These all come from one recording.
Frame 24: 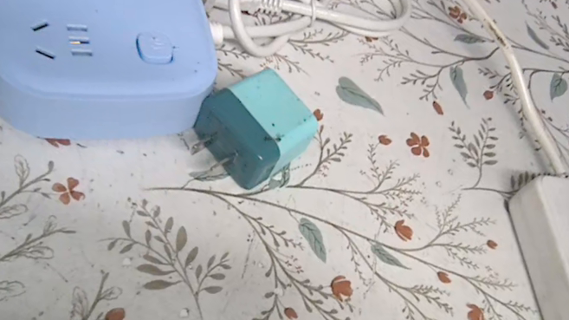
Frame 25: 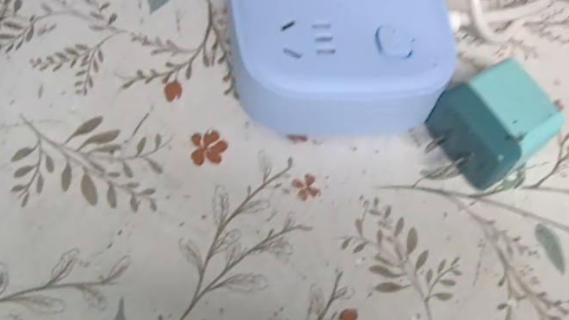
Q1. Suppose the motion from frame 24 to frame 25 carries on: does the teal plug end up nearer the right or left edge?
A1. right

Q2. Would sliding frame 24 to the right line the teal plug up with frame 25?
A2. yes

